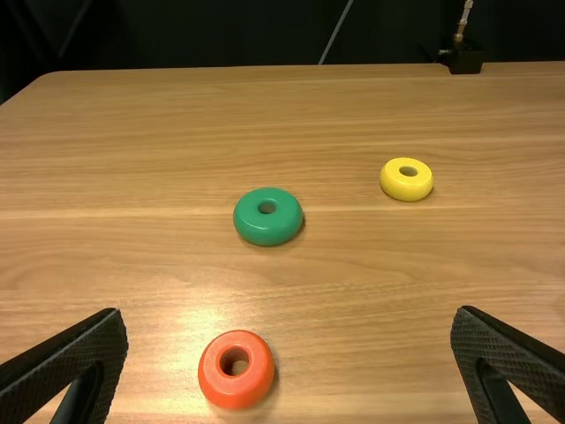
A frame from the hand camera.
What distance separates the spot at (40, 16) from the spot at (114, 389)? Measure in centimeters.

71.7 cm

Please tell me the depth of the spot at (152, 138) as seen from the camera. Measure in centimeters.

41.0 cm

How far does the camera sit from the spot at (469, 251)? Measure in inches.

10.7 in

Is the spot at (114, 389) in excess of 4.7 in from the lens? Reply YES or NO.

NO

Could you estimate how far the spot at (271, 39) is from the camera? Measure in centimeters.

58.0 cm

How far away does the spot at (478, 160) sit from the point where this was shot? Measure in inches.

14.3 in

